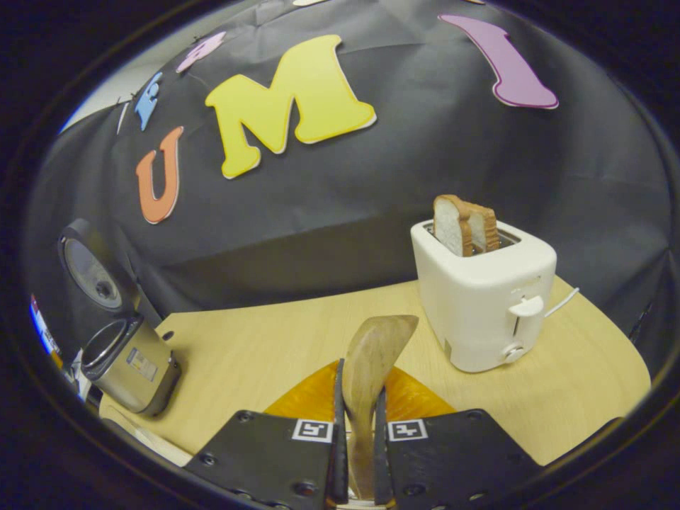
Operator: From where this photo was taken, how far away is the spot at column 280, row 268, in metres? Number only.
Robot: 0.517
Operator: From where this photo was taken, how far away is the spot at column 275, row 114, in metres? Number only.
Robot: 0.372
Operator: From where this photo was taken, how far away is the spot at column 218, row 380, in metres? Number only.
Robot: 0.303
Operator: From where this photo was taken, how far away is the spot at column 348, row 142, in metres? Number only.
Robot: 0.368
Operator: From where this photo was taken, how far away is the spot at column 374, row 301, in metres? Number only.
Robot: 0.424
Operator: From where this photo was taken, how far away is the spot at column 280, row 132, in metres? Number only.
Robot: 0.387
